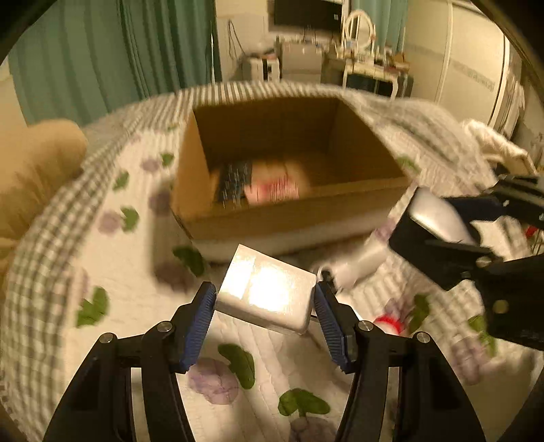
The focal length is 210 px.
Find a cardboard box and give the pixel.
(272, 218)

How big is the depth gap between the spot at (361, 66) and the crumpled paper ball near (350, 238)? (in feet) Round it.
I don't see any crumpled paper ball in this image.

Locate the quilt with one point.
(136, 272)

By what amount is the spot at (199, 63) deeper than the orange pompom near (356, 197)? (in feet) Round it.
I'd need a view that shows the orange pompom, and this one doesn't.

